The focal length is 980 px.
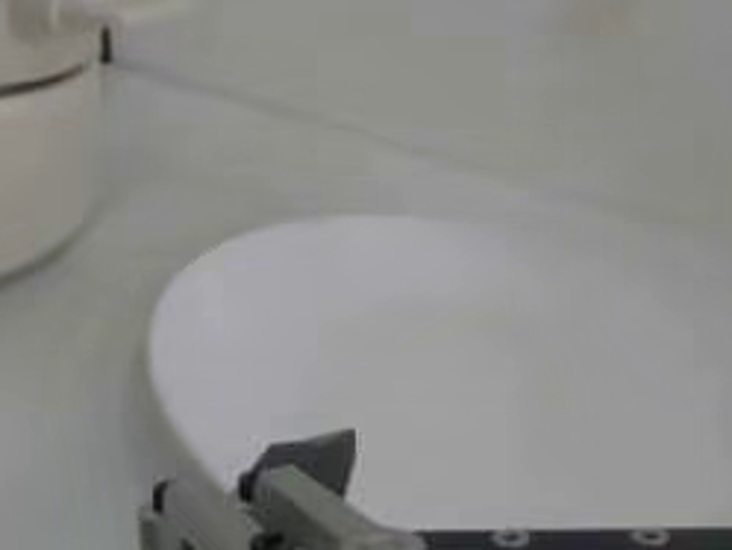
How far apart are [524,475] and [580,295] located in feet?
0.583

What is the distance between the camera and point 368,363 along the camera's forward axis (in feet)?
1.440

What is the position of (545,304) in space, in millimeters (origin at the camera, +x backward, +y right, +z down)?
(-524, 98, 16)

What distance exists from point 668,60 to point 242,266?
39.9 centimetres

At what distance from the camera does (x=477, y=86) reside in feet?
2.434

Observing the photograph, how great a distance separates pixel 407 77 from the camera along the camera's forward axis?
75.3 centimetres

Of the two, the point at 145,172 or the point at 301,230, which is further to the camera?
the point at 145,172

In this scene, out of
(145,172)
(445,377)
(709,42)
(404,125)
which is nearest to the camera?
(445,377)

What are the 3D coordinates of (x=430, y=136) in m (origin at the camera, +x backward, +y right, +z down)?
(-0.766, 0.053, -0.109)

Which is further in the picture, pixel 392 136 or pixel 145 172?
pixel 392 136

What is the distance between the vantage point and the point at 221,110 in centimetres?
76.1

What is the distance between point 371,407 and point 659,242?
1.219 ft

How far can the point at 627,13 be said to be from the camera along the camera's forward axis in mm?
695

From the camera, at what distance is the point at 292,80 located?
77.3cm

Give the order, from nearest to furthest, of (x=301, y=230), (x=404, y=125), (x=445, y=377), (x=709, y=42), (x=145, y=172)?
(x=445, y=377) < (x=301, y=230) < (x=145, y=172) < (x=709, y=42) < (x=404, y=125)

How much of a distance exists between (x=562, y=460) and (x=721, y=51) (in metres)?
0.418

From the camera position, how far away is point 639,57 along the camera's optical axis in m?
0.705

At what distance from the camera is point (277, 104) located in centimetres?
78.2

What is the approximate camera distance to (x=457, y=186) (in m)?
0.719

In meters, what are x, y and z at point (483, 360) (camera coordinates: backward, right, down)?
(-0.465, 0.057, 0.040)

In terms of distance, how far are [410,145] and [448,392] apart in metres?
0.372

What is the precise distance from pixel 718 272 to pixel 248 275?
1.219 feet

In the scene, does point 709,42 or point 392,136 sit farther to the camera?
point 392,136
